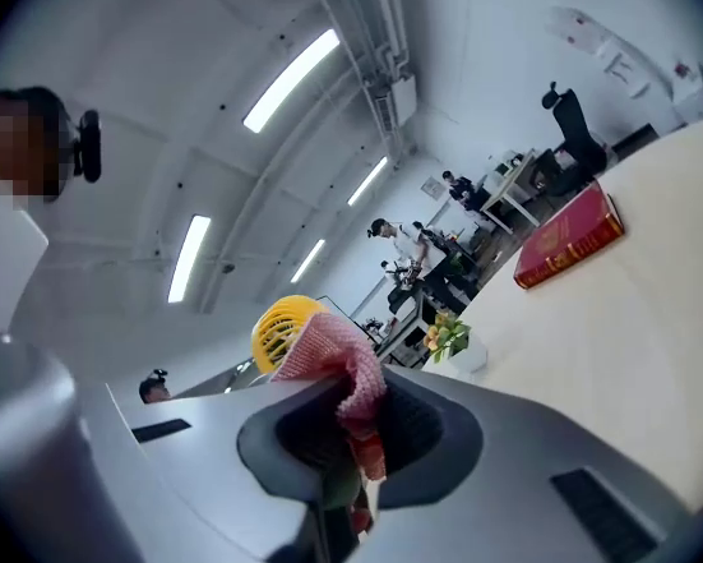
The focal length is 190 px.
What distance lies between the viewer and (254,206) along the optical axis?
9.511 feet

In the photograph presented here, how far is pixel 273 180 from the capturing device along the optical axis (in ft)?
9.034

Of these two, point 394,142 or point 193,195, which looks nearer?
point 193,195

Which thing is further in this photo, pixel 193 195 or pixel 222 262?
pixel 222 262

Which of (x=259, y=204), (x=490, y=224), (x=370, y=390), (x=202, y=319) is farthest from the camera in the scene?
(x=490, y=224)

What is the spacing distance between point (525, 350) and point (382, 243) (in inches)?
186.00

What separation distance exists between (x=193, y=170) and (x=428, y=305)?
3545mm

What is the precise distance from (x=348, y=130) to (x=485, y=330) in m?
3.925

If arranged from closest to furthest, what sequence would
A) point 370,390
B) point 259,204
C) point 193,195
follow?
1. point 370,390
2. point 193,195
3. point 259,204

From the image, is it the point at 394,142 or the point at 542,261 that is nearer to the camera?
the point at 542,261

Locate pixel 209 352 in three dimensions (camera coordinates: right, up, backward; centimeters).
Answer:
(-261.7, -133.9, -308.0)

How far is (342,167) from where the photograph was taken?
3.698m

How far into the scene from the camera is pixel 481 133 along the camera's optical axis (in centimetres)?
237.8

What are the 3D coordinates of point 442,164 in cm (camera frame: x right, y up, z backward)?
(237.1, 309.3, -427.2)

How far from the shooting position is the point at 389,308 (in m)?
2.998

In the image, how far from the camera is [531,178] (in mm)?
1670

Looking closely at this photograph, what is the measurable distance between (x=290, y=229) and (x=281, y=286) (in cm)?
181.4

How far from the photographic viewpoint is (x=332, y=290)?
208.26 inches

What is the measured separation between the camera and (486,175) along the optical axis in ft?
10.239

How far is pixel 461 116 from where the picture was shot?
2399 millimetres

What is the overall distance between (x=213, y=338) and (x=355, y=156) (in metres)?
4.711

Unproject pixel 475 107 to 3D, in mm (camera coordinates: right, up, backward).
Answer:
(1899, 2693, -2003)

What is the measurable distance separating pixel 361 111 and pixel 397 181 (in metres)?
2.234
